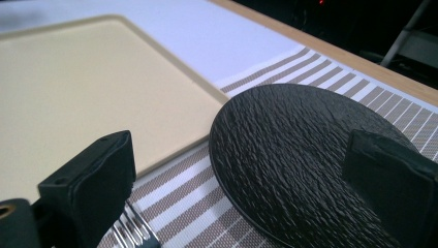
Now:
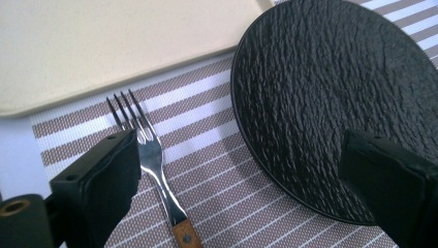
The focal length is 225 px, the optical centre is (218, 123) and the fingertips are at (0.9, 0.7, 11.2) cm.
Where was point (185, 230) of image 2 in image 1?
out of view
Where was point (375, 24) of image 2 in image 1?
[311, 92]
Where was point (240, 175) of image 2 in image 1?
out of view
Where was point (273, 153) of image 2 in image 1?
[269, 215]
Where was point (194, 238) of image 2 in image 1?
out of view
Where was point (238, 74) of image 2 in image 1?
[216, 155]
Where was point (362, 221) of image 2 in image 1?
out of view
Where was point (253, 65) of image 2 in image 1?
[227, 145]
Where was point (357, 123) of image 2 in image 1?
[335, 168]
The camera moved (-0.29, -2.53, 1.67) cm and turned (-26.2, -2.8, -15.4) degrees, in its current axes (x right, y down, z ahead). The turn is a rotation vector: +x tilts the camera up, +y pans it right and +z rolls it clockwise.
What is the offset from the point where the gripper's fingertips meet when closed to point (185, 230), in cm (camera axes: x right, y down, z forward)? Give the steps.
Same point in image 1: out of view, so can't triangulate
Depth by eye: about 15.3 cm
Right of the camera = (x - centre x) * depth / focal length = (185 - 218) * 15.3 / 225 = -2.2 cm
Down from the camera = (y - centre y) * depth / focal length = (230 - 123) * 15.3 / 225 = 7.3 cm
Offset = (right, down, depth) - fingertips = (-2.2, 7.3, 15.3) - (0.9, 0.7, 11.2) = (-3.1, 6.6, 4.1) cm
Between the fingers? no
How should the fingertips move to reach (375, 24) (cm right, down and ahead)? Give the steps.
Same point in image 1: (311, 92)
Lens distortion: small, but the shift is too small to rely on once the turn is undone
Depth by eye: about 22.8 cm
Right of the camera: about 16.1 cm
Down from the camera: about -10.2 cm
Offset = (right, down, depth) - fingertips = (16.1, -10.2, 22.8) - (0.9, 0.7, 11.2) = (15.2, -10.9, 11.6) cm
Between the fingers? no
